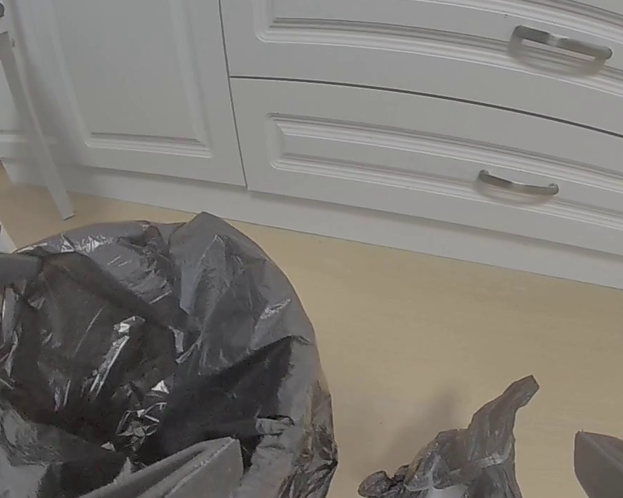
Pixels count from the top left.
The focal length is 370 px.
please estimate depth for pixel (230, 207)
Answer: 0.650 meters
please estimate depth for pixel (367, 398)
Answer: 0.406 meters
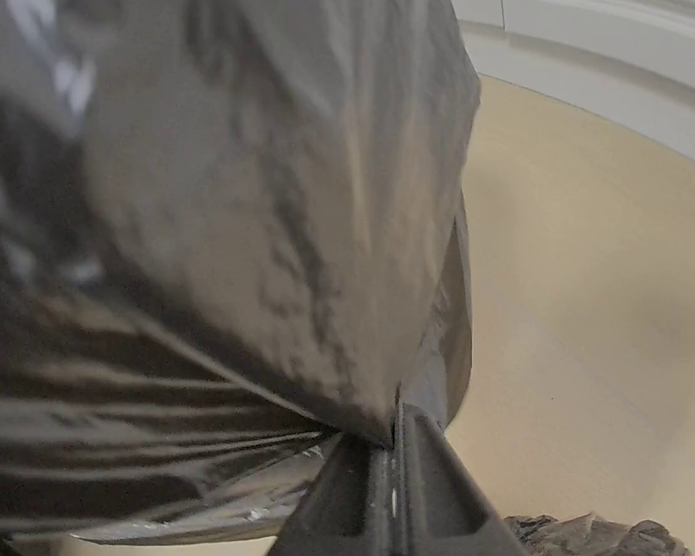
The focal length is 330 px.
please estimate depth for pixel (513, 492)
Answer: 0.164 meters
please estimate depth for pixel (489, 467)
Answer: 0.178 meters
